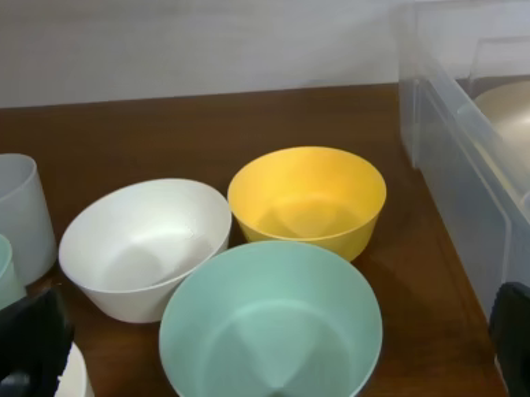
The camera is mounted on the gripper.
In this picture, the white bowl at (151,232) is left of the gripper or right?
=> Left, I think.
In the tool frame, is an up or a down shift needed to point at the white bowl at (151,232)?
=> For pointing at the white bowl at (151,232), the required vertical shift in the gripper's frame is down.
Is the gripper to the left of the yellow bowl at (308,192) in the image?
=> yes
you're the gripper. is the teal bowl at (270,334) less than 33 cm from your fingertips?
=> yes
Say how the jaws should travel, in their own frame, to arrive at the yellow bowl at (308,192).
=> Move 2.1 cm right, 13.5 cm down and 27.0 cm forward.
